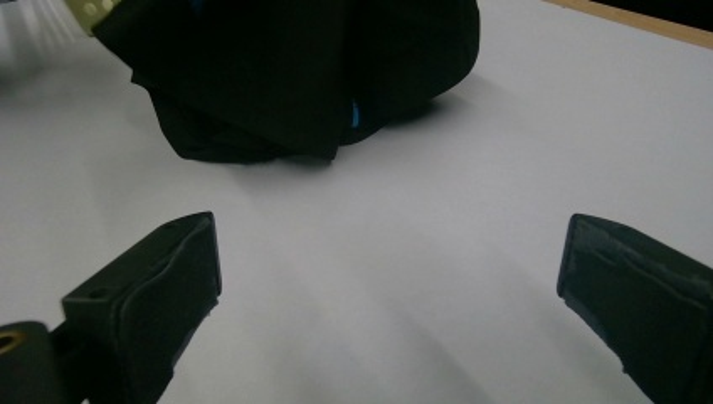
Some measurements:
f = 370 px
Can you tell how far the spot at pixel [649, 130] is from the camera? Roughly is fine.

9 inches

Is the spot at pixel [355, 73] less than 10 inches out from the lens? True or false?

True

depth of the spot at pixel [375, 130]
Roughly is fine.

9 inches

Which one's nearer, the spot at pixel [241, 180] or the spot at pixel [597, 31]?

The spot at pixel [241, 180]

Which is more close to camera, the spot at pixel [575, 345] or the spot at pixel [342, 157]?

The spot at pixel [575, 345]

I'd like to know the distance between the spot at pixel [597, 31] and the spot at pixel [649, 130]. Roughly is fine.

6 inches

